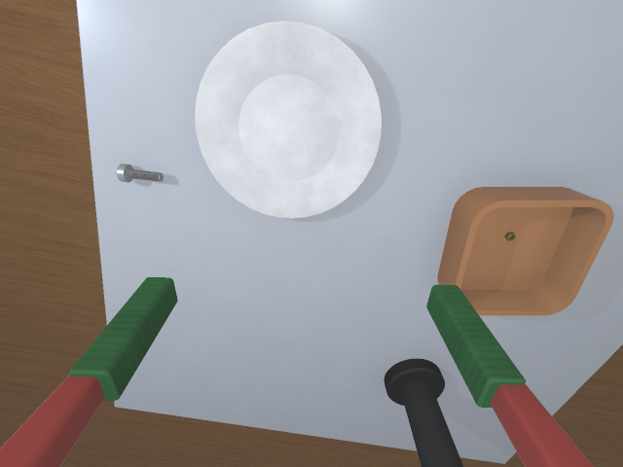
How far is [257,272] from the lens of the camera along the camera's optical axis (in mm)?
383

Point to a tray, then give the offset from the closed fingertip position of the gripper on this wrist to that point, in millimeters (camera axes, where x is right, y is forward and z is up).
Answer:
(529, 259), offset (275, 287, -16)

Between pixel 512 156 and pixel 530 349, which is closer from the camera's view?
pixel 512 156

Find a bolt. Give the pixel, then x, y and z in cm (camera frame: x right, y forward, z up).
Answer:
(131, 173), at (-19.0, 31.1, 6.3)

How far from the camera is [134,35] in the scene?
0.877 feet

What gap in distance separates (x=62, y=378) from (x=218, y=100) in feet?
5.73

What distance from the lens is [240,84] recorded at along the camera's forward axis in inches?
10.91

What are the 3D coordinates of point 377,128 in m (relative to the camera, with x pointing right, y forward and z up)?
(0.064, 0.288, 0.102)

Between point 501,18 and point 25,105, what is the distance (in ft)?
3.86

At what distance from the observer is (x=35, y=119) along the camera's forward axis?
2.853ft

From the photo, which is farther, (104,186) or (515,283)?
(515,283)

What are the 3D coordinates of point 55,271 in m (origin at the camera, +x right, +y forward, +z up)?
(-0.968, 1.112, -0.146)

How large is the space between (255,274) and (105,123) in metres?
0.23

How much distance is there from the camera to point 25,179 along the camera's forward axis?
95.2 centimetres

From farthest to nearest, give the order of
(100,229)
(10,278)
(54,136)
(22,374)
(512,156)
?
1. (22,374)
2. (10,278)
3. (54,136)
4. (100,229)
5. (512,156)

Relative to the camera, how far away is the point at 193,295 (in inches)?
15.73

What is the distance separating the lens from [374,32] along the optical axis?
266 millimetres

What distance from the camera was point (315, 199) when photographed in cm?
32.4

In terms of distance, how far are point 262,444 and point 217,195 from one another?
5.781 ft

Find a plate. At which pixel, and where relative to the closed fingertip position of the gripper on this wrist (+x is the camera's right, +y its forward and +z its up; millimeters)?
[288, 119], offset (-21, 214, 131)

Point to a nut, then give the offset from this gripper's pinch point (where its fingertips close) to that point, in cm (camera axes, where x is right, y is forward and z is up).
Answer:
(508, 234), offset (23.5, 26.7, 1.5)
